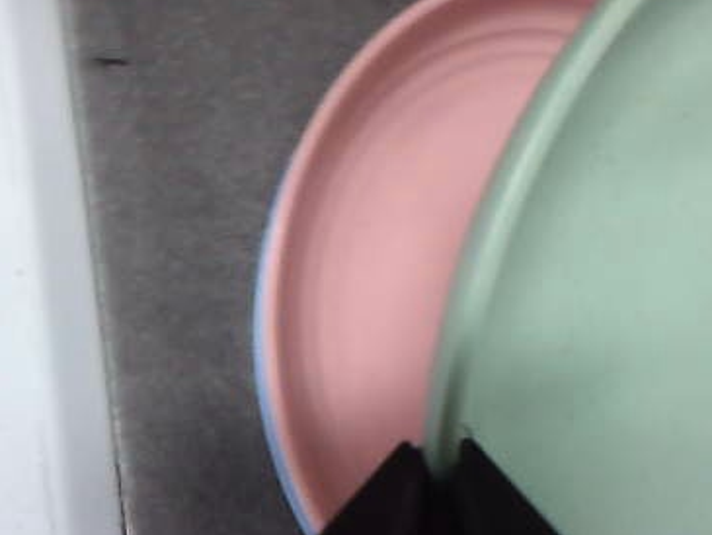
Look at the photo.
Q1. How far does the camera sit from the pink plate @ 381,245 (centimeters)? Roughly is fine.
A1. Roughly 25 centimetres.

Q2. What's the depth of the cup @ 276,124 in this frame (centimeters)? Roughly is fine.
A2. I can't tell, because I don't see any cup.

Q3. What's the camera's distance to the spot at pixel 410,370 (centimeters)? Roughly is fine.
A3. Roughly 25 centimetres.

